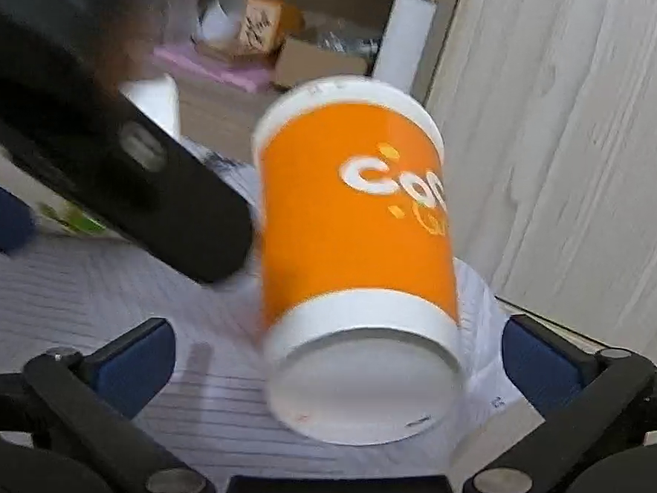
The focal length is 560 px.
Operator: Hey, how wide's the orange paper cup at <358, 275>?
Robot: 6.0 centimeters.
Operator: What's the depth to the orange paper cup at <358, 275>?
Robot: 15.1 centimeters.
